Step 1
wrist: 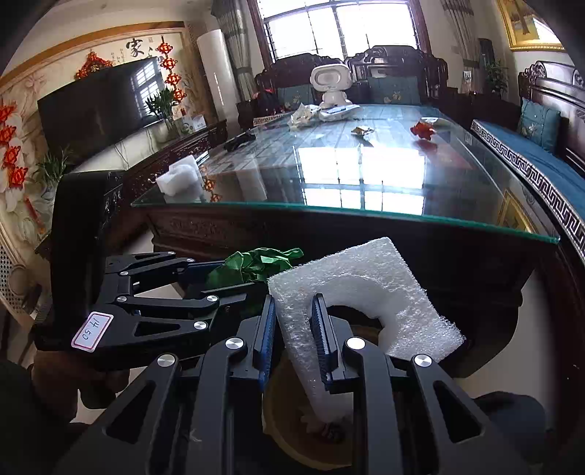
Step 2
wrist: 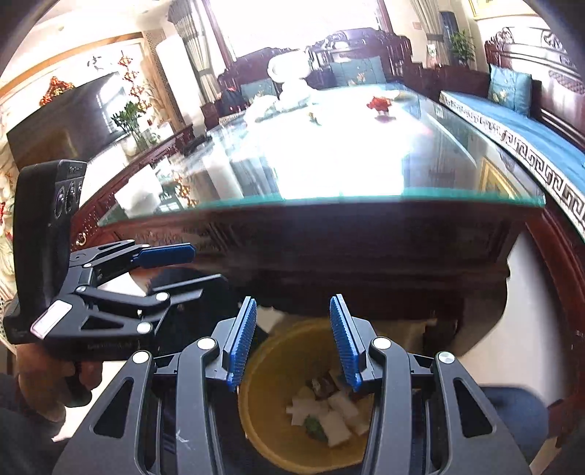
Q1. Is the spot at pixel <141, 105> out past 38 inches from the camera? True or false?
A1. true

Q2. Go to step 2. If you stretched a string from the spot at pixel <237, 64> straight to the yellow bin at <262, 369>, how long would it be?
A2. 113.0 inches

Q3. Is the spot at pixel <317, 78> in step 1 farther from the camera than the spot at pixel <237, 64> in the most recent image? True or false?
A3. false

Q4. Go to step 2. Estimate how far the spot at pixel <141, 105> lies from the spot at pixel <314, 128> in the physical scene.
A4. 103.8 inches

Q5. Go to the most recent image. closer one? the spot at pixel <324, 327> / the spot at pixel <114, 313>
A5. the spot at pixel <114, 313>

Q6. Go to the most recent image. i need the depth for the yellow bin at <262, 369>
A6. 15.1 inches

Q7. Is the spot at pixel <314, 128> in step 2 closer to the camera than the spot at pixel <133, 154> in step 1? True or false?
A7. true

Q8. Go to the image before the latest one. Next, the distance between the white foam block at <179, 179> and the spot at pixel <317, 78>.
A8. 44.8 inches

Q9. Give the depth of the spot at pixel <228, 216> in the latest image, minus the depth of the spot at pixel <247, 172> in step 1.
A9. -6.6 inches

